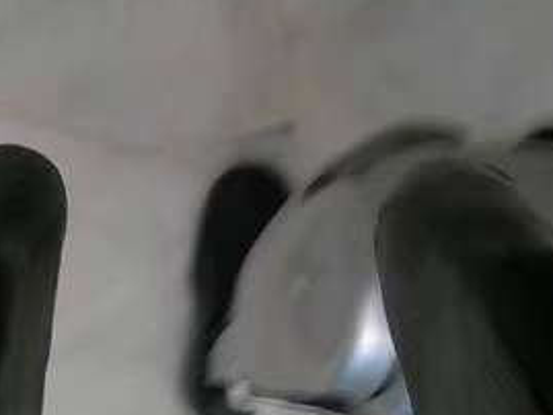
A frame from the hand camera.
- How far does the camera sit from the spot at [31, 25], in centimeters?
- Estimated at 56.2 cm.
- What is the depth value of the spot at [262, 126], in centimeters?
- The depth is 60.7 cm.
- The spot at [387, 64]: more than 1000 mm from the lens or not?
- no
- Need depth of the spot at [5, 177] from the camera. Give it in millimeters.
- Looks like 93 mm.
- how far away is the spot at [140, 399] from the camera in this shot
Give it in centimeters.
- Looks like 61.2 cm.
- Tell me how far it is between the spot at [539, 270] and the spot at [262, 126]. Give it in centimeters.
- That's roughly 53.1 cm.
